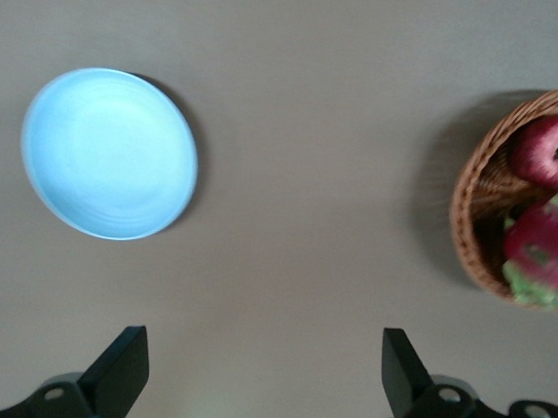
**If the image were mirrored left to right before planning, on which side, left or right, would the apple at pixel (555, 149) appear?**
Left.

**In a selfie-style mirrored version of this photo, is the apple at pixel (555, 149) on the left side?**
Yes.

